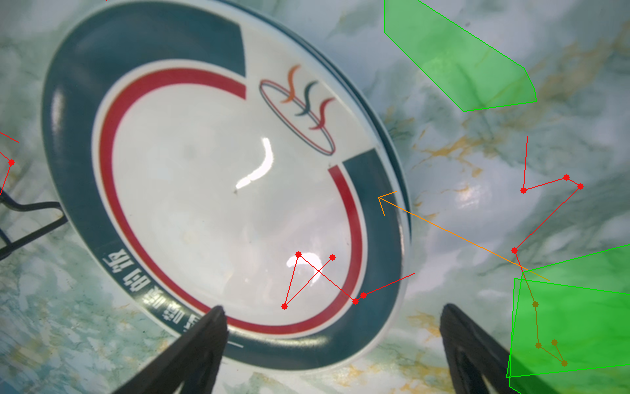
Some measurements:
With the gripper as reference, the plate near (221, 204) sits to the left.
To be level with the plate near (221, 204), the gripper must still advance 3.6 centimeters.
